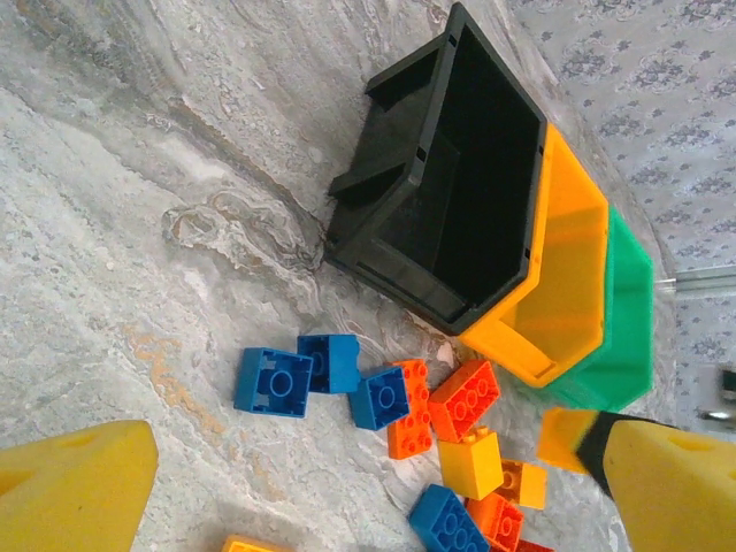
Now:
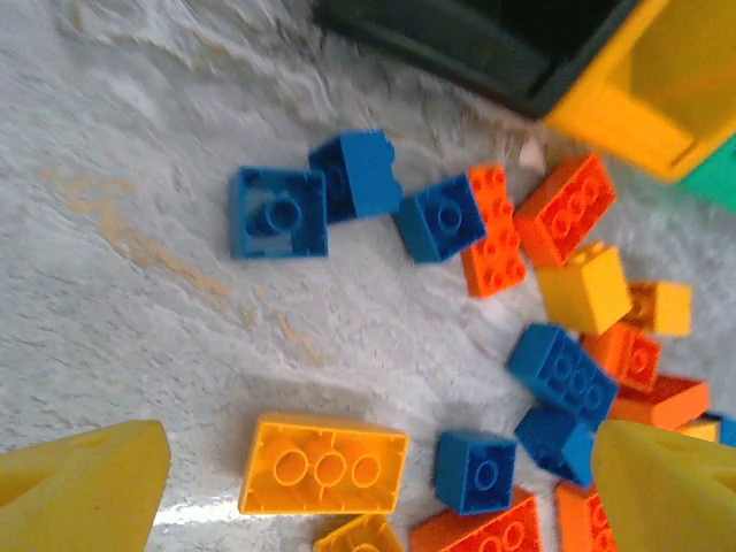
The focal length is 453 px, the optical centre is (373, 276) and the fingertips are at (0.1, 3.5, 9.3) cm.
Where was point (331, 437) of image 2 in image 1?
out of view
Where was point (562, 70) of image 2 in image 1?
[472, 311]
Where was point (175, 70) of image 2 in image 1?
[226, 270]
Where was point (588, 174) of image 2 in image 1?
[482, 375]
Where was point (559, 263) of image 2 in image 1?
[456, 440]
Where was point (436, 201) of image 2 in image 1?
[380, 385]
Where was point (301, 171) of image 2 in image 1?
[299, 356]
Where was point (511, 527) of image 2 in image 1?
out of view
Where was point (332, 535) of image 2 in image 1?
out of view
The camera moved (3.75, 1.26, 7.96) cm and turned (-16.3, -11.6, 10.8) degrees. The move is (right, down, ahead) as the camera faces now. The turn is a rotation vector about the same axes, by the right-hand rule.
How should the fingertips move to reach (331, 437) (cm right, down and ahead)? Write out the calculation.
In image 1: out of view, so can't triangulate
Depth ≈ 17.4 cm
Right of the camera = (x - centre x) · depth / focal length = (331 - 373) · 17.4 / 453 = -1.6 cm
Down from the camera = (y - centre y) · depth / focal length = (437 - 276) · 17.4 / 453 = 6.2 cm
Offset = (right, down, depth) - fingertips = (-1.6, 6.2, 17.4) - (0.1, 3.5, 9.3) = (-1.7, 2.7, 8.1) cm
Between the fingers? no
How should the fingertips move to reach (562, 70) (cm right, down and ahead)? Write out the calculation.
In image 1: (472, 311)
Lens distortion: small
Without the rotation = (472, 311) rotated by (16.3, 11.6, -10.8) degrees = (571, 148)
Disparity in y = 148 - 70 = 78 px
Pixels from centre = 148 - 276 = -128 px
Depth = (focal length · move down - pixels from centre · move ahead) / disparity = (453 · 1.26 - (-128) · 7.96) / 78 = (570.78 - (-1018.88)) / 78 = 1589.66 / 78 = 20.4 cm
Right of the camera ≈ 8.6 cm
Down from the camera ≈ -9.4 cm
Offset = (right, down, depth) - fingertips = (8.6, -9.4, 20.4) - (0.1, 3.5, 9.3) = (8.5, -12.9, 11.1) cm
Between the fingers? no
